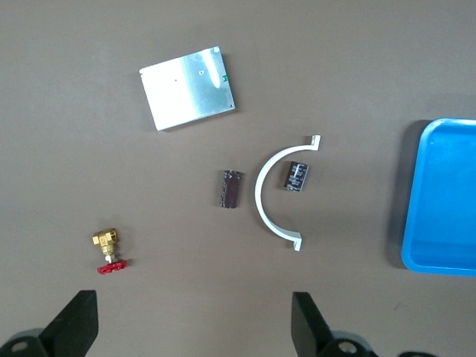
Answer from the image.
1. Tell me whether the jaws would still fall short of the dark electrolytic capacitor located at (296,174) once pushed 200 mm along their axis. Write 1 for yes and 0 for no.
1
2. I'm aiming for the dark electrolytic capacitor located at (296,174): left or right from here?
right
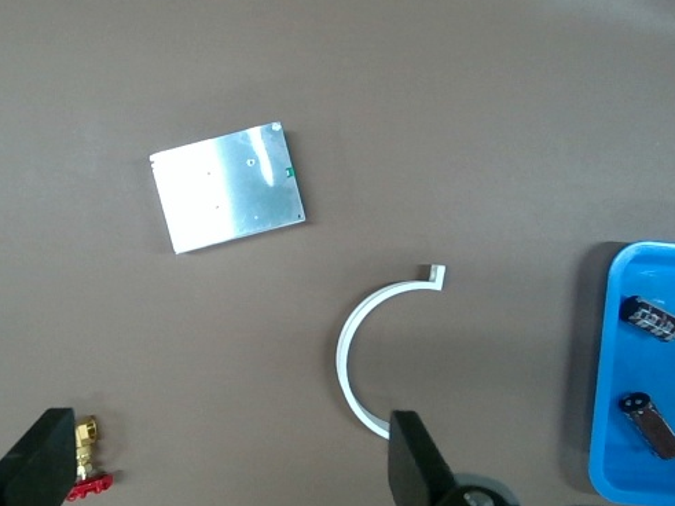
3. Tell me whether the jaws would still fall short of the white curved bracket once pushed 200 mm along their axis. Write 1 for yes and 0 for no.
1
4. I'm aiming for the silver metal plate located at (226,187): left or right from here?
left
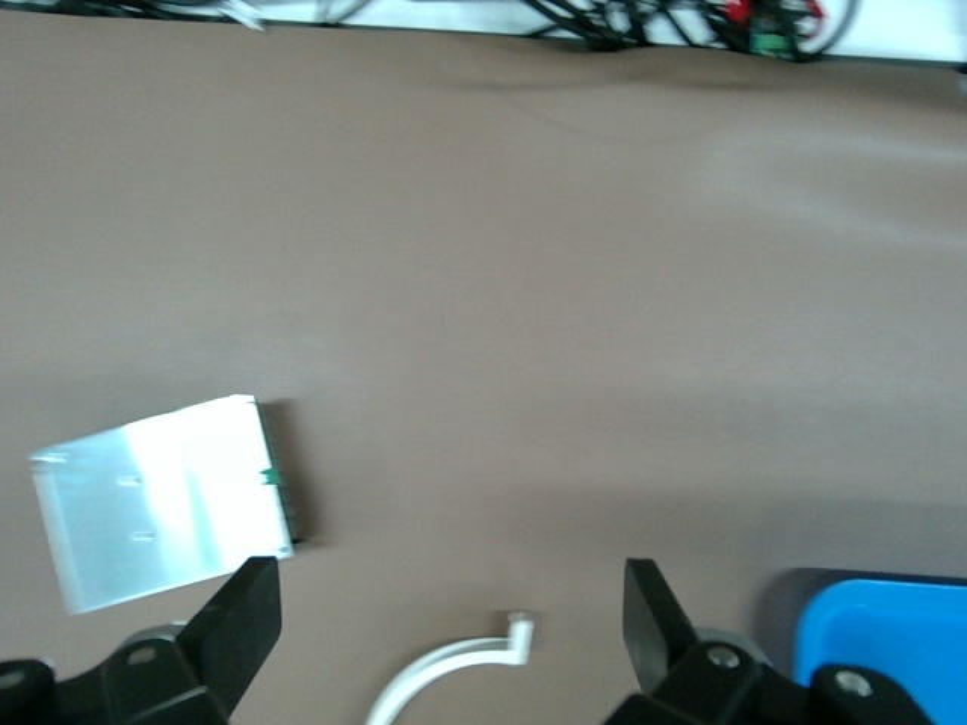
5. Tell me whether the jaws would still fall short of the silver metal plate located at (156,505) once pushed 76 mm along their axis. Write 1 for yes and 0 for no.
1
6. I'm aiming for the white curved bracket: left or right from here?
right
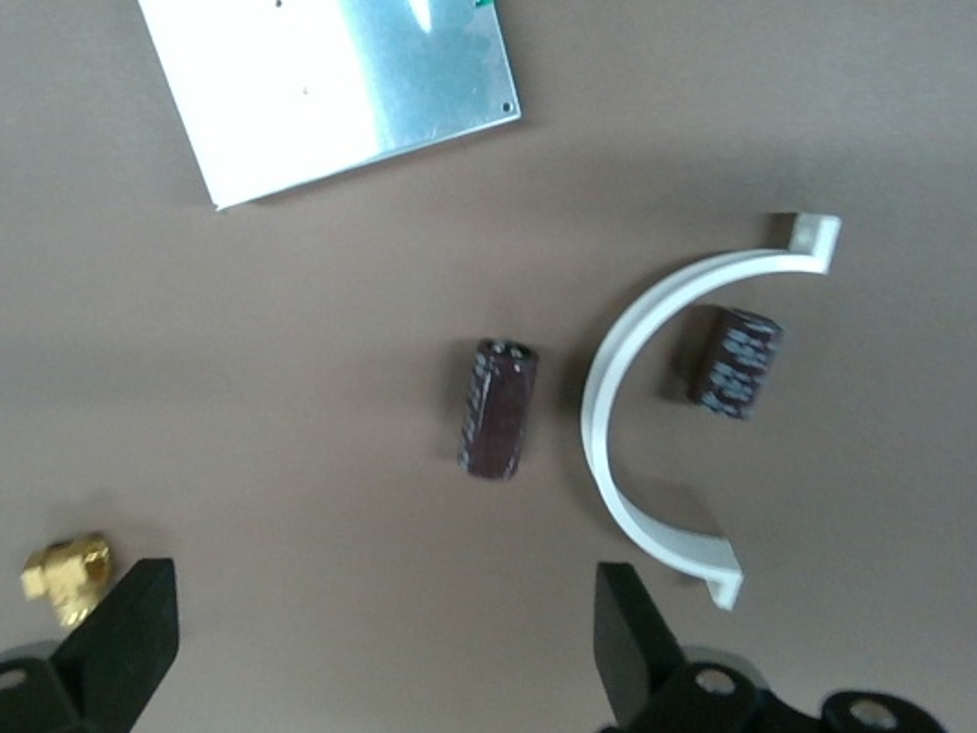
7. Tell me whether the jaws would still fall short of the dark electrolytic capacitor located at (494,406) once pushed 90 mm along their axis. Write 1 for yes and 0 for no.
1
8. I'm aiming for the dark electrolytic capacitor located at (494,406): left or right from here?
right
